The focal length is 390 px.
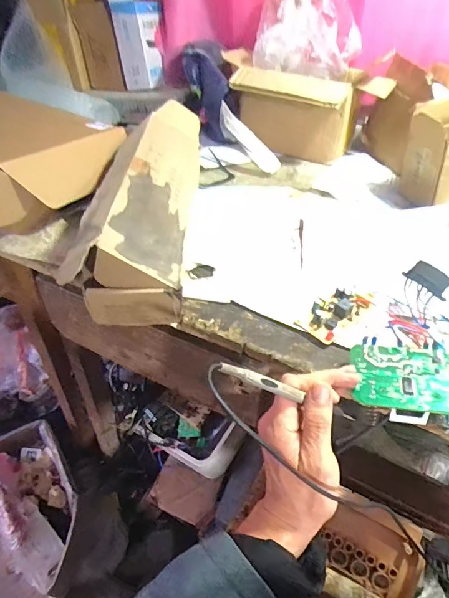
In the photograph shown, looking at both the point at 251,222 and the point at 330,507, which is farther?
the point at 251,222

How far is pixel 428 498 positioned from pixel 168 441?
56.3cm

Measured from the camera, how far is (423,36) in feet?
2.407

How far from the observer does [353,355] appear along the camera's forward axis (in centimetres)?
39.5

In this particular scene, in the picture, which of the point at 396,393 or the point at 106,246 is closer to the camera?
the point at 396,393

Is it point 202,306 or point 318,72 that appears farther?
point 318,72

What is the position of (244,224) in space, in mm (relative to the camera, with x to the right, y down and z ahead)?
(30, -115, 605)

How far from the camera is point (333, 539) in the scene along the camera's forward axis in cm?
39.6

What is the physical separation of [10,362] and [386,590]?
3.471ft

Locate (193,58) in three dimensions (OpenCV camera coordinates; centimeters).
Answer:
(-6.0, -46.4, 75.8)

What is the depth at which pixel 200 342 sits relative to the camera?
1.787 ft

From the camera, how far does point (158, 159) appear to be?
563 millimetres

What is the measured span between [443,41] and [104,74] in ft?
2.379

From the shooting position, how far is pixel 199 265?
0.526m

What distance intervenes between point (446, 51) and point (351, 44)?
7.64 inches

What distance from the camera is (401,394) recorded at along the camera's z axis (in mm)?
350

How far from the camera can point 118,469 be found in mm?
1061

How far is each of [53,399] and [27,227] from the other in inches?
24.83

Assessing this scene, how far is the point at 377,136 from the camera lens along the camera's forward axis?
74.7cm

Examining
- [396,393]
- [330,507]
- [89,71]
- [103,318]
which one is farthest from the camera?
[89,71]

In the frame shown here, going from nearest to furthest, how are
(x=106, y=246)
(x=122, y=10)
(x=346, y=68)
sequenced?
(x=106, y=246), (x=346, y=68), (x=122, y=10)

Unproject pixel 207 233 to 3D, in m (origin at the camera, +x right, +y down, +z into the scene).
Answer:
(-0.025, -0.095, 0.575)

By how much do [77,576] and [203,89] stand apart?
1.097m
